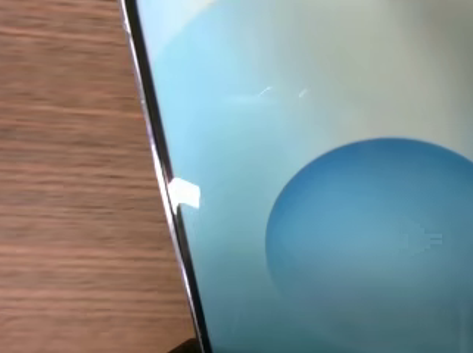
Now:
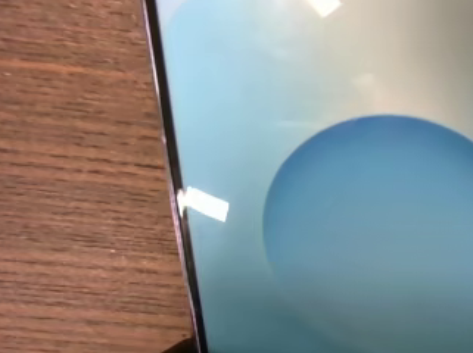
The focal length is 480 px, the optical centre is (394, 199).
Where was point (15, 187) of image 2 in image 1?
[123, 203]
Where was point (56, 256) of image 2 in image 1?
[151, 254]
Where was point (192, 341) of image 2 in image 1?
on the gripper
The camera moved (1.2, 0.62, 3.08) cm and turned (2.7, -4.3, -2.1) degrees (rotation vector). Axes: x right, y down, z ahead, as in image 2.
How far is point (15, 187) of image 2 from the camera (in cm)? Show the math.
Same point in image 1: (123, 203)
Lens distortion: too large to triangulate
Depth: about 8.2 cm
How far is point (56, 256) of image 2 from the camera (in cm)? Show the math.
Same point in image 1: (151, 254)
Lens distortion: small
Without the rotation = (151, 254) rotated by (-2.7, 4.3, 2.1) degrees = (191, 267)
Shift in x = 191 - 56 = 135 px
Pixels from centre = 191 - 394 = -203 px
Depth = (focal length * move right - pixels from centre * move ahead) / shift = (480 * 1.2 - (-203) * 3.08) / 135 = (576 - (-625.24)) / 135 = 1201.24 / 135 = 8.9 cm
